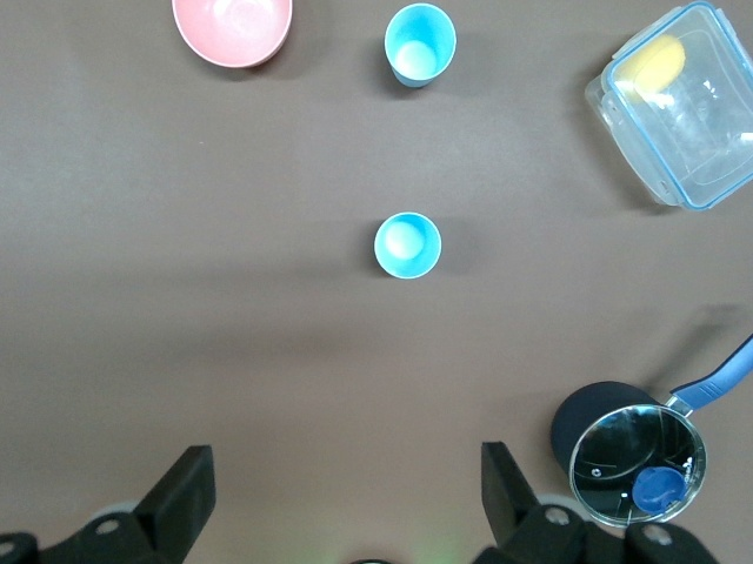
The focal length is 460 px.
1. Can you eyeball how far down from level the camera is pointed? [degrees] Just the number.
80
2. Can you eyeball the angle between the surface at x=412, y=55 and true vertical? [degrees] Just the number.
87
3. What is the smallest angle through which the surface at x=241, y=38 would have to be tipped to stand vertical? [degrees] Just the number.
80
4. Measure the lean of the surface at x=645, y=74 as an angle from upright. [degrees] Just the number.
82
